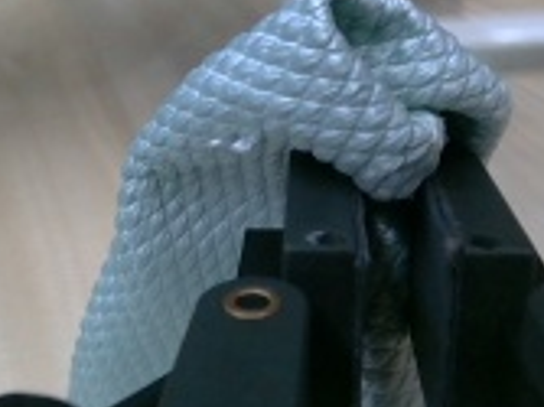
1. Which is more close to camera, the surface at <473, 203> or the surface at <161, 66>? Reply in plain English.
That would be the surface at <473, 203>.
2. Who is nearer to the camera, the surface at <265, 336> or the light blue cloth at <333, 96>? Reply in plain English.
Going with the surface at <265, 336>.
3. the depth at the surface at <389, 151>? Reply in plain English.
It's roughly 8.6 cm from the lens.
